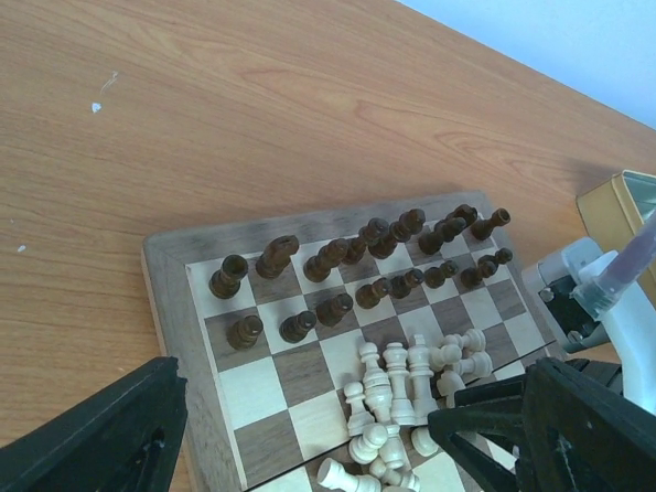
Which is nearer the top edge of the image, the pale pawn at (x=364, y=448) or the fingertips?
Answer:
the fingertips
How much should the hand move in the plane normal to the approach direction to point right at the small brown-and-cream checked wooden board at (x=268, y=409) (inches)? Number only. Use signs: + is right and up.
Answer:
[-1.8, -4.4]
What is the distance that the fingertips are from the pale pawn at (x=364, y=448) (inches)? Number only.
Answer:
6.1
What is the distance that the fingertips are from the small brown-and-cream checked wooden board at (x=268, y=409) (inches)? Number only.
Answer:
6.1
